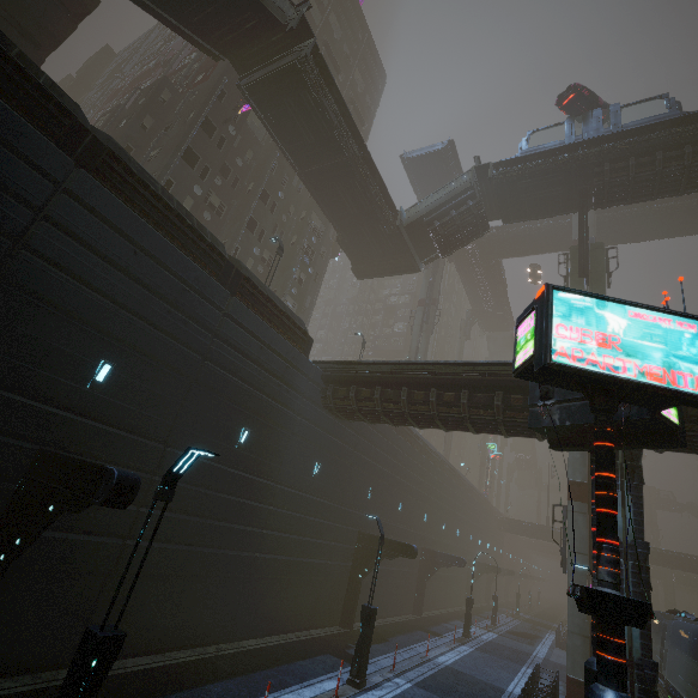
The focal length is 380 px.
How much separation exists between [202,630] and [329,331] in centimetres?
6649

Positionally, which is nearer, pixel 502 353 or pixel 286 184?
pixel 286 184

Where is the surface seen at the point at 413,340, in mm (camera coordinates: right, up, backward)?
(7375, 919, -43630)

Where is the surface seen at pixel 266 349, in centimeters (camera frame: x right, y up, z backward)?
(-353, -1, -1640)

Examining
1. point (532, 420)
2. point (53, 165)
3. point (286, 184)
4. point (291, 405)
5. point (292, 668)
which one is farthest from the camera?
point (286, 184)

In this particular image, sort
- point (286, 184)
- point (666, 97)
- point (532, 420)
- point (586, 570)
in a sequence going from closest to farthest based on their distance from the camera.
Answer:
point (532, 420)
point (586, 570)
point (666, 97)
point (286, 184)

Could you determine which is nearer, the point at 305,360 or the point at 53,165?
the point at 53,165

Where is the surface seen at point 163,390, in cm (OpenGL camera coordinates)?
(-607, -138, -1253)

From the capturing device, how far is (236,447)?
1513 cm

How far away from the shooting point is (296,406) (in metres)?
18.0

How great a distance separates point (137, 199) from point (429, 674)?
877 inches

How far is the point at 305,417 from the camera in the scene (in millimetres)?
18691

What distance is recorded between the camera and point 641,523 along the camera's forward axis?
1176 centimetres

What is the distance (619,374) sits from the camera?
5722 millimetres

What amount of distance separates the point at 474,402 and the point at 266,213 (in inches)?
908

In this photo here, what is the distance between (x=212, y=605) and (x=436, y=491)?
25.5 meters

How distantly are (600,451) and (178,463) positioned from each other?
7.31 metres

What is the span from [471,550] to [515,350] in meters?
50.2

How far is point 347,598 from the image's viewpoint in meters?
21.4

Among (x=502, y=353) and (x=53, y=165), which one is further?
(x=502, y=353)

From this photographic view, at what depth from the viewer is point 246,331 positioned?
51.2 feet

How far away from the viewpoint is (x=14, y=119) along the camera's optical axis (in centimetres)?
919

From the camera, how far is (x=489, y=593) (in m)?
53.0
